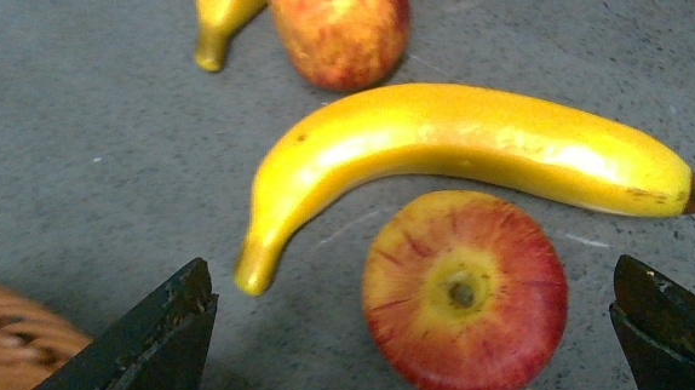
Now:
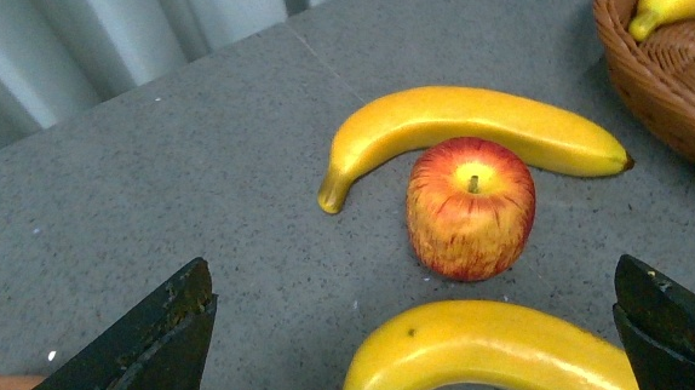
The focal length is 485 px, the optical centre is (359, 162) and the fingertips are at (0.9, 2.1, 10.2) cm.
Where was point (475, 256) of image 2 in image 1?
[352, 48]
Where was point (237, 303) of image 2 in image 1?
[135, 182]
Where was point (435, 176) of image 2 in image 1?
out of view
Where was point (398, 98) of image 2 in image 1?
out of view
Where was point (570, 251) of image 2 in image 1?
[462, 38]
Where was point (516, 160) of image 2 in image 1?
out of view
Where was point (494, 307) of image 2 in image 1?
[383, 91]
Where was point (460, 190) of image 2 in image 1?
out of view
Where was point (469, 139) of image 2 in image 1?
out of view
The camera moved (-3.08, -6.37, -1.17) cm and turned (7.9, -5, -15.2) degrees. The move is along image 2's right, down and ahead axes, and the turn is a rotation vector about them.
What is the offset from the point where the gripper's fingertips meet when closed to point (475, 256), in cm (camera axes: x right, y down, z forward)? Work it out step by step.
Same point in image 1: (352, 48)
Lens distortion: small
Without the rotation = (352, 48) rotated by (-7.9, 5, 15.2) degrees = (415, 123)
Disparity in y = 123 - 256 = -133 px
Pixels from centre = 123 - 162 = -39 px
Depth = (focal length * move down - pixels from centre * move ahead) / disparity = (485 * (-6.37) - (-39) * (-1.17)) / (-133) = (-3089.45 - 45.63) / (-133) = -3135.08 / (-133) = 23.6 cm
Right of the camera = (x - centre x) * depth / focal length = (475 - 359) * 23.6 / 485 = 5.6 cm
Down from the camera = (y - centre y) * depth / focal length = (256 - 162) * 23.6 / 485 = 4.6 cm
From the fingertips = (right, down, depth) - fingertips = (5.6, 4.6, 23.6) - (0.9, 2.1, 10.2) = (4.7, 2.5, 13.4) cm
Would closing now pinch that exact spot? no
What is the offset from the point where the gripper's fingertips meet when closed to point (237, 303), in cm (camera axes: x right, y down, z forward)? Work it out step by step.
Same point in image 1: (135, 182)
Lens distortion: small
Without the rotation = (135, 182) rotated by (-7.9, 5, 15.2) degrees = (177, 194)
Disparity in y = 194 - 303 = -109 px
Pixels from centre = 194 - 162 = 32 px
Depth = (focal length * move down - pixels from centre * move ahead) / disparity = (485 * (-6.37) - 32 * (-1.17)) / (-109) = (-3089.45 - (-37.44)) / (-109) = -3052.01 / (-109) = 28.0 cm
Right of the camera = (x - centre x) * depth / focal length = (237 - 359) * 28.0 / 485 = -7.0 cm
Down from the camera = (y - centre y) * depth / focal length = (303 - 162) * 28.0 / 485 = 8.1 cm
From the fingertips = (right, down, depth) - fingertips = (-7.0, 8.1, 28.0) - (0.9, 2.1, 10.2) = (-7.9, 6.0, 17.8) cm
Would closing now pinch that exact spot? no
